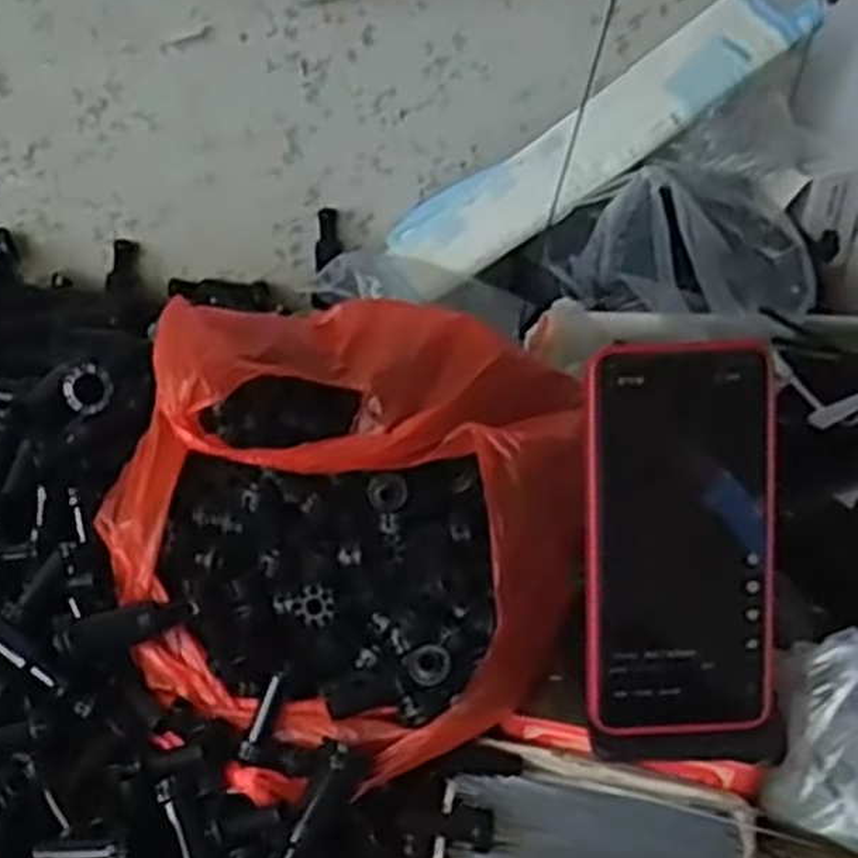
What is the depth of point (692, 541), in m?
0.44
